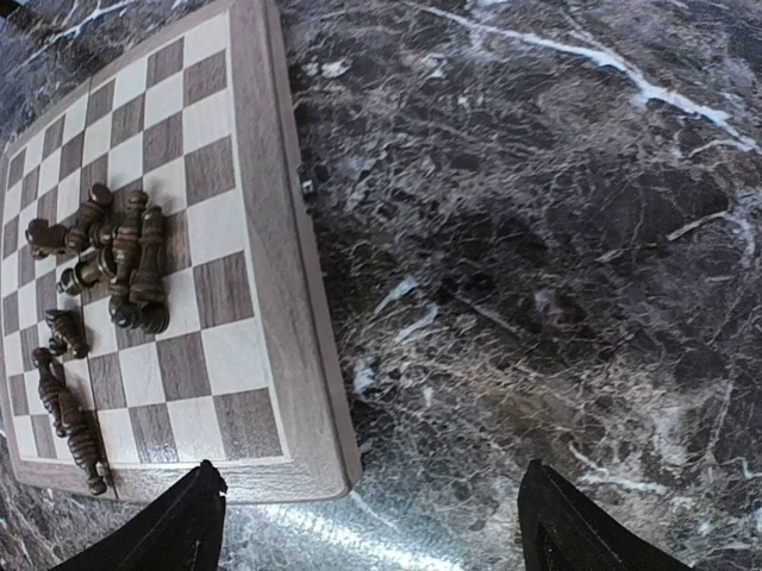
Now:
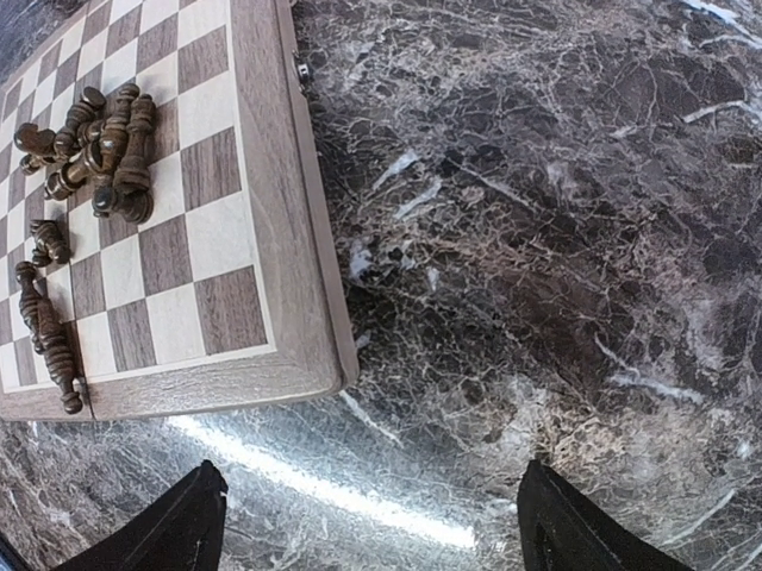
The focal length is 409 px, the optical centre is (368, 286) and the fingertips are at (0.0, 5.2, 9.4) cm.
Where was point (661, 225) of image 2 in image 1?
[636, 344]
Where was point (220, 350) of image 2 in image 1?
[240, 457]
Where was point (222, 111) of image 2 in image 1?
[231, 232]
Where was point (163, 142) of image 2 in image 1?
[174, 255]
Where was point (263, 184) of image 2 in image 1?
[275, 314]
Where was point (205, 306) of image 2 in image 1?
[224, 418]
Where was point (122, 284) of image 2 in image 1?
[141, 386]
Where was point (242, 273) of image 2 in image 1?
[258, 393]
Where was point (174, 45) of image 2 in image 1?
[180, 149]
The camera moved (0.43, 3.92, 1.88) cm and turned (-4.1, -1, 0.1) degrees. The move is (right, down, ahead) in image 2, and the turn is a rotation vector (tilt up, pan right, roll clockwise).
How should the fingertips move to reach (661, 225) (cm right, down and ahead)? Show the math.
Match in image 1: (636, 344)
Lens distortion: too large to triangulate
Estimated depth: about 13.5 cm
Right of the camera: about 11.8 cm
Down from the camera: about -2.5 cm
Offset = (right, down, depth) - fingertips = (11.8, -2.5, 13.5) - (0.0, 5.2, 9.4) = (11.8, -7.7, 4.1) cm
Is that point where the fingertips would close? no
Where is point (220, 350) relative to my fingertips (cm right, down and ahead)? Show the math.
Match in image 1: (240, 457)
Lens distortion: too large to triangulate
Estimated depth: about 15.3 cm
Right of the camera: about -5.9 cm
Down from the camera: about 2.5 cm
Offset = (right, down, depth) - fingertips = (-5.9, 2.5, 15.3) - (0.0, 5.2, 9.4) = (-5.9, -2.7, 5.9) cm
Is that point where the fingertips would close? no
